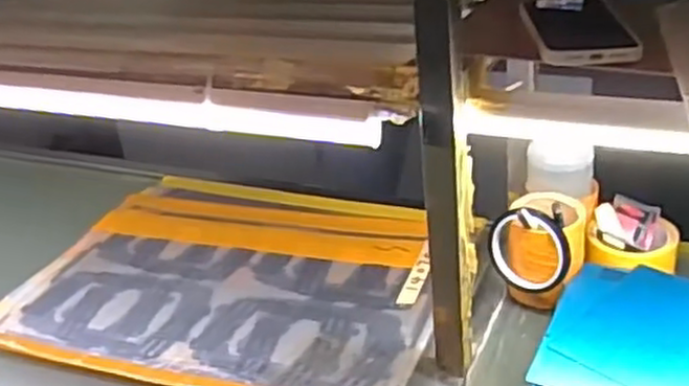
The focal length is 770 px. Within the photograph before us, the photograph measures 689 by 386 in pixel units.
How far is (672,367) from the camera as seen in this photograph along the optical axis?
2.239ft

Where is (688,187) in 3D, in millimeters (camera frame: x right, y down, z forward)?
(360, -5, 800)

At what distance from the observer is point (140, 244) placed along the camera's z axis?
101.3 cm

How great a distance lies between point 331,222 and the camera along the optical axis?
1019 mm

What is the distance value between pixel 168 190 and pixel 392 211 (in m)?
0.345

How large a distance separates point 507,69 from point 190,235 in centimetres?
46.4

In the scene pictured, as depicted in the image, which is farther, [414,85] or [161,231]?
[161,231]

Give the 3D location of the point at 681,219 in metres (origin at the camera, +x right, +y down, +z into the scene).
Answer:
(0.358, 0.028, 0.815)

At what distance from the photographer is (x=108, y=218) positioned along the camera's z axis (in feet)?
3.530

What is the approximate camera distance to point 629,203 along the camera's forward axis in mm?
846

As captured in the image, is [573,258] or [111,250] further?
[111,250]

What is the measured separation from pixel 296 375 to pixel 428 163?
0.272 m

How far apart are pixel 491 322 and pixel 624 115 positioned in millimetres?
267

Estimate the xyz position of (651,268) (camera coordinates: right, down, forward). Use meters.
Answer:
(0.328, 0.080, 0.816)

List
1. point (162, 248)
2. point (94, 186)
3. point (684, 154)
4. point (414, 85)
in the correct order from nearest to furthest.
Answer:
point (414, 85) → point (684, 154) → point (162, 248) → point (94, 186)

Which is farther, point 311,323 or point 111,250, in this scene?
point 111,250

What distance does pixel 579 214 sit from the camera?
813mm

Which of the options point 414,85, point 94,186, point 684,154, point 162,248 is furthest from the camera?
point 94,186

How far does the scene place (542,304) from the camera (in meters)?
0.819

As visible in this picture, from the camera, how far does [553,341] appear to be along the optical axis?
717 millimetres

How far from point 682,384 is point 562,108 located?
32.6cm

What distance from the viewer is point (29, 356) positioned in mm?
847

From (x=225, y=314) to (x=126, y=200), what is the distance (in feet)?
1.101
